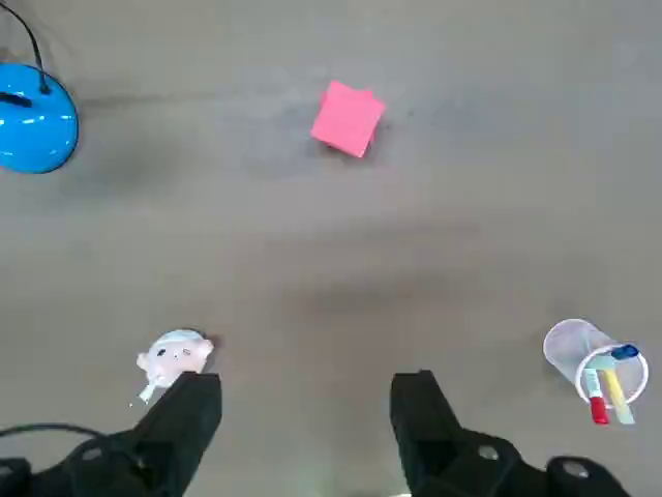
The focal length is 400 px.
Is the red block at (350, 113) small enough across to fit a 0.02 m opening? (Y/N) N
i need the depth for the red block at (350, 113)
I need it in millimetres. 415
